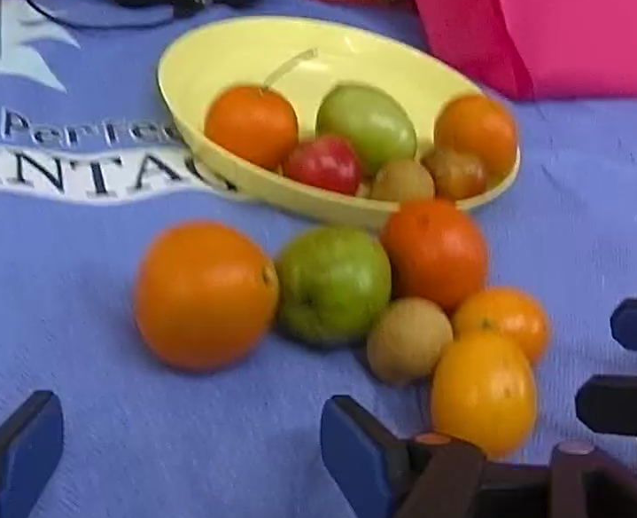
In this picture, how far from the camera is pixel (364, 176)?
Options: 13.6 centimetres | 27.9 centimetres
27.9 centimetres
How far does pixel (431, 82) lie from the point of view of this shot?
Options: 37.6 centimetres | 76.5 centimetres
37.6 centimetres
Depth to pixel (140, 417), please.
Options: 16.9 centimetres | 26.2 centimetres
16.9 centimetres
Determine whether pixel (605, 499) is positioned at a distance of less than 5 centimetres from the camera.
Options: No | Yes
No
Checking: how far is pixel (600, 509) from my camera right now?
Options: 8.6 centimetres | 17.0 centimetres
8.6 centimetres
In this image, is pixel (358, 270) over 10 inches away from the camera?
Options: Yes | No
No
